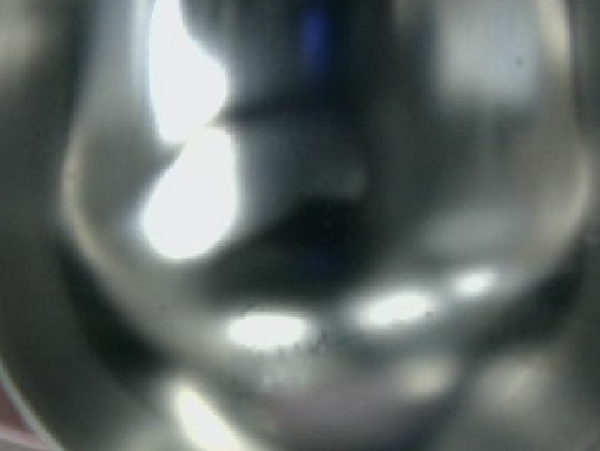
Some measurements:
Measured from the camera, the surface at (17, 417) is thirteen centimetres away.
Relative to the camera, the surface at (541, 80) sits at a depth of twelve centimetres.
The surface at (28, 32) sits eleven centimetres from the camera.
Measured from the camera, the surface at (100, 10) is eleven centimetres away.
Seen from the camera, the surface at (544, 154) lies at a depth of twelve centimetres.
Taking depth into account, the surface at (541, 80) and the surface at (100, 10) are seven centimetres apart.
The surface at (544, 154) and the surface at (513, 379) sit about three centimetres from each other.
